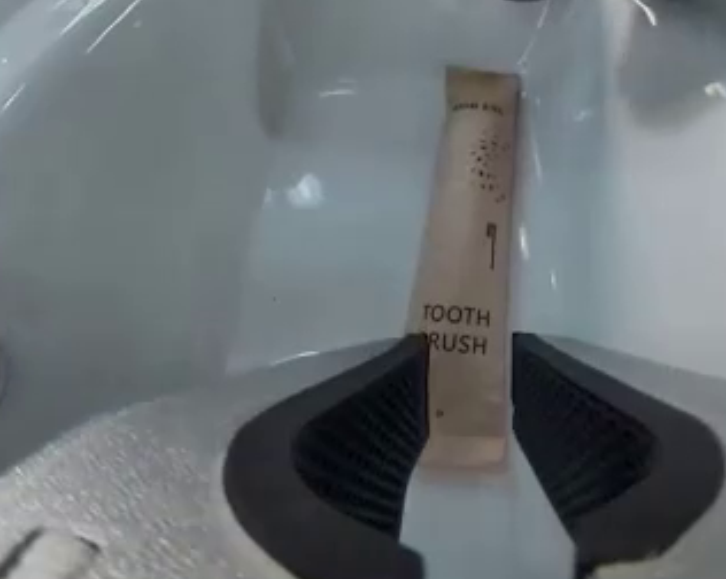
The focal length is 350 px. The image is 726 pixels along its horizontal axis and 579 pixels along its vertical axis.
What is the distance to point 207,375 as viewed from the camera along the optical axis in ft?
0.561

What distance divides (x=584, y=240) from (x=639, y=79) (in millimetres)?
79

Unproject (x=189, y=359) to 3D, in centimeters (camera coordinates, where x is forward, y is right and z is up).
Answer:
(16.6, -7.8, -3.4)

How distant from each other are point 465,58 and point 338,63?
0.275ft

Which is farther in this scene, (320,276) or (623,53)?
(320,276)

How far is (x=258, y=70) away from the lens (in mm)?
190

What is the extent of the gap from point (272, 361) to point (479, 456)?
9.9cm

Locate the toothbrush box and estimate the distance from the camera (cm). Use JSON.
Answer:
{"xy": [479, 194], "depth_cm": 16.2}

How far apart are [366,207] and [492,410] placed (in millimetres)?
118

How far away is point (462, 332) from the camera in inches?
5.82

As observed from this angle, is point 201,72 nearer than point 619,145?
No

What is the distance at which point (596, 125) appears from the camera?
0.414 ft

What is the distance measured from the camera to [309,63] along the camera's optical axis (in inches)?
7.80

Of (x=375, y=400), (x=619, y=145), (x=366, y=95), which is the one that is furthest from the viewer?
(x=366, y=95)

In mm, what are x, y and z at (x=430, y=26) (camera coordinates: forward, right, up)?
(172, 33, 160)

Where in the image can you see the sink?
(141, 184)

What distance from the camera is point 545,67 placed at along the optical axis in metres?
0.161

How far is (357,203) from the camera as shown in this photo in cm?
19.3

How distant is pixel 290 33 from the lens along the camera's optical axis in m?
0.186
